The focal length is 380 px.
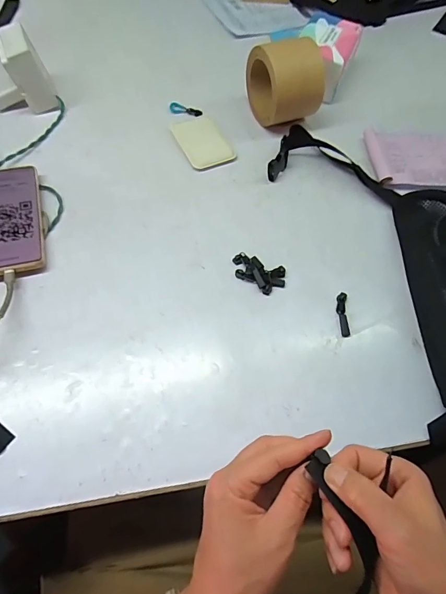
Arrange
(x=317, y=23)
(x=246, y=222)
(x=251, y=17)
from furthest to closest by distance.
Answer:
1. (x=251, y=17)
2. (x=317, y=23)
3. (x=246, y=222)

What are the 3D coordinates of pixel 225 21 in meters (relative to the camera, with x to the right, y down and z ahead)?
(0.005, -0.523, 0.720)

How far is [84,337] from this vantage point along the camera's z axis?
41.2 cm

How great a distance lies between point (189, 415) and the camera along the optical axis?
0.377 m

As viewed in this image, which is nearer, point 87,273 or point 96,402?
point 96,402

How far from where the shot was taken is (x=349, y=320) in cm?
43.5

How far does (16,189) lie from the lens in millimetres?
488

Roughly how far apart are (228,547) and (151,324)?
234 millimetres

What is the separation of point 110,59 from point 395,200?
517mm

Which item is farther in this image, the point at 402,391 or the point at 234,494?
the point at 402,391

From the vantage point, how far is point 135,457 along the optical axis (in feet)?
1.172

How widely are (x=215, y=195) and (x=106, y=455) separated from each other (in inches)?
13.55

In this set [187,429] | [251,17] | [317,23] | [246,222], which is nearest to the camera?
[187,429]

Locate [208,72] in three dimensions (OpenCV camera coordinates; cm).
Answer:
(-2.5, -37.7, 63.8)

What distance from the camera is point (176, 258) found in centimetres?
46.6

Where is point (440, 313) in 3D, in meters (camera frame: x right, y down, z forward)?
(0.229, 0.018, 0.400)

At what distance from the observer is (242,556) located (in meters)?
0.244

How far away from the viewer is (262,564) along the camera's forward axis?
0.797ft

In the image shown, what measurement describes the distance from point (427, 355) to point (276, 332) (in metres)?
0.166

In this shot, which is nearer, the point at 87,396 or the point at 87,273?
the point at 87,396

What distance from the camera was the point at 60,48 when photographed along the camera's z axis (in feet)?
2.134

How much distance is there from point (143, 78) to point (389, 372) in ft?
1.898

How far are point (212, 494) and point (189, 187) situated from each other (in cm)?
38.8
